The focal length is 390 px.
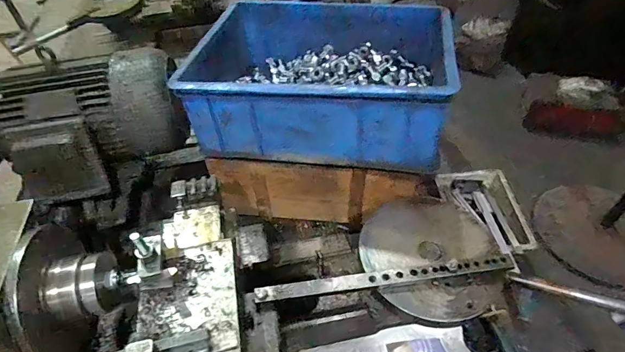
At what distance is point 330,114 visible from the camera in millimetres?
549

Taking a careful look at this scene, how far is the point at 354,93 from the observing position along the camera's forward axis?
508 millimetres

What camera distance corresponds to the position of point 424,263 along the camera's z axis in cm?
53.1

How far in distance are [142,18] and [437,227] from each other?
1112 millimetres

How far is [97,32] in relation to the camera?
1307 millimetres

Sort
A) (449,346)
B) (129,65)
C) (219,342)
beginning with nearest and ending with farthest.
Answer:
(219,342) → (449,346) → (129,65)

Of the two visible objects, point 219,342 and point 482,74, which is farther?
point 482,74

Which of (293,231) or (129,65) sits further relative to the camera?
(293,231)

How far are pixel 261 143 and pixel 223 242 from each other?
0.598 feet

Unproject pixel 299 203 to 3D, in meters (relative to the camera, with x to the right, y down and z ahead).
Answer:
(-0.024, 0.050, 0.712)

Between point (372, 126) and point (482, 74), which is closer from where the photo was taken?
point (372, 126)

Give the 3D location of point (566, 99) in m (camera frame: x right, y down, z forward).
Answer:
(1.190, -0.360, 1.848)

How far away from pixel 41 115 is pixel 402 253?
600mm

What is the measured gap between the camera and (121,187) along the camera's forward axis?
2.315 ft

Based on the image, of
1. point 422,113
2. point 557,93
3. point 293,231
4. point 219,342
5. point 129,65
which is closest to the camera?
point 219,342

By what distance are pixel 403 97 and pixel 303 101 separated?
13.7 cm

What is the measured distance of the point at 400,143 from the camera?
0.56 metres

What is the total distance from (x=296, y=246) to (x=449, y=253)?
0.21 meters

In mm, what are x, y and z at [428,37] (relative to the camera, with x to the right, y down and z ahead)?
(206, -247, 694)

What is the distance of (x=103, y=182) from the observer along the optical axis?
0.63m

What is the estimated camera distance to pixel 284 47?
79.6cm

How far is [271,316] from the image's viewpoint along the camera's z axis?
0.49 metres

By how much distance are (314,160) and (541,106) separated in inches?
72.29
